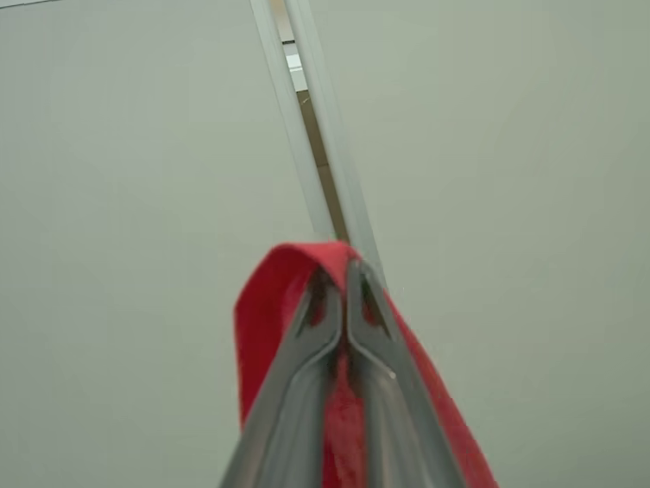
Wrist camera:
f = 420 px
1. Any idea how far point (x=19, y=320) is from point (x=526, y=403)?
A: 29.9 in B: 53.6 in
A
2. Which is further off, point (x=438, y=342) or point (x=123, y=421)?
A: point (x=123, y=421) B: point (x=438, y=342)
B
3. At what distance from the camera does point (x=602, y=409) appear?
A: 27.7 in B: 46.6 in
A
4. Point (x=526, y=403) is less than 13 in from camera, true?
A: No B: Yes
A
5. What's the depth of point (x=208, y=430) in this frame?
A: 22.8 in B: 15.4 in C: 33.9 in
A
6. Find the depth of point (x=545, y=370).
A: 27.1 in B: 46.9 in
A
7. Now find how far point (x=123, y=421) is from point (x=602, y=409).
A: 53.7 in B: 30.1 in
B
8. what depth is point (x=19, y=320) at
A: 103.2 in B: 47.1 in C: 226.1 in D: 21.5 in
D
